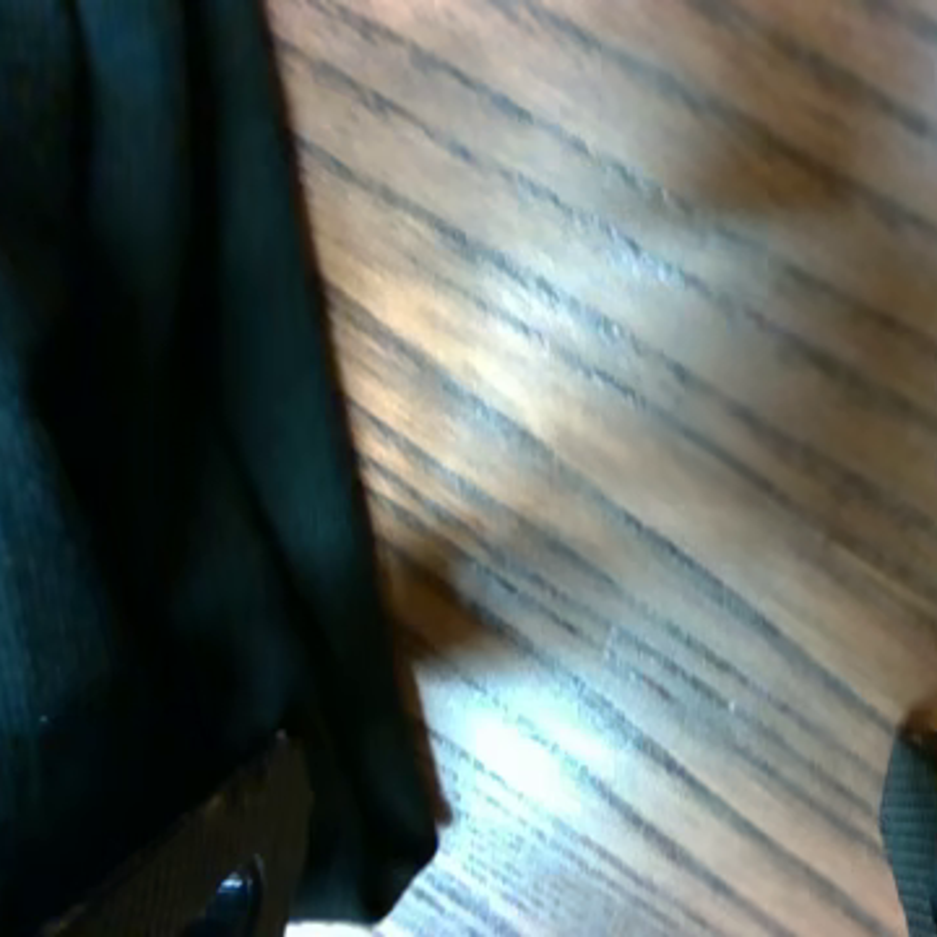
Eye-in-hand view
move needed by the fingertips to reach the dark fabric at (x=71, y=576), gripper frame
[centimetres] Round it. Reply in plain English. Answer: The dark fabric at (x=71, y=576) is 5 cm to the left, 3 cm up and 0 cm back.
